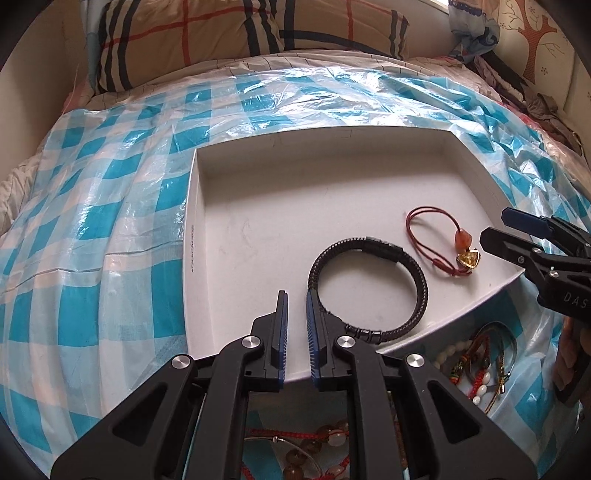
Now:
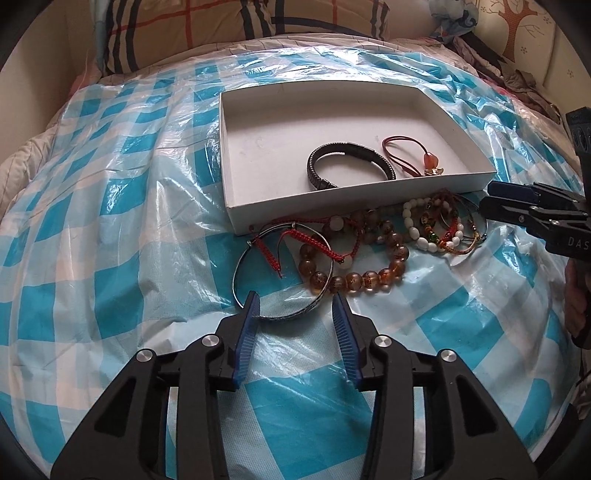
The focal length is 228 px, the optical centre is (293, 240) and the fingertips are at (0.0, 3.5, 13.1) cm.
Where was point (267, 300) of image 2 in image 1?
out of view
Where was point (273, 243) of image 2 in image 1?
[251, 458]
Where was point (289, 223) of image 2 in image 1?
[272, 437]
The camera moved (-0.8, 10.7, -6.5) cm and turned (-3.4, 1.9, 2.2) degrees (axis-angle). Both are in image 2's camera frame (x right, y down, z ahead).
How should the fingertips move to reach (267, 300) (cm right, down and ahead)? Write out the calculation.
In image 1: out of view, so can't triangulate
Estimated depth ≈ 13.5 cm
Right of the camera ≈ -1.6 cm
Down from the camera ≈ 3.7 cm
Offset = (right, down, depth) - fingertips = (-1.6, 3.7, 13.5) - (0.0, 3.5, 13.1) = (-1.6, 0.2, 0.4) cm
Between the fingers? yes
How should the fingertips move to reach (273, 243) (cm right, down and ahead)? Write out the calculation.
In image 1: (251, 458)
Lens distortion: too large to triangulate
Estimated depth ≈ 15.8 cm
Right of the camera = (x - centre x) * depth / focal length = (273 - 293) * 15.8 / 228 = -1.4 cm
Down from the camera = (y - centre y) * depth / focal length = (243 - 240) * 15.8 / 228 = 0.2 cm
Offset = (right, down, depth) - fingertips = (-1.4, 0.2, 15.8) - (0.0, 3.5, 13.1) = (-1.4, -3.3, 2.7) cm
Between the fingers? no
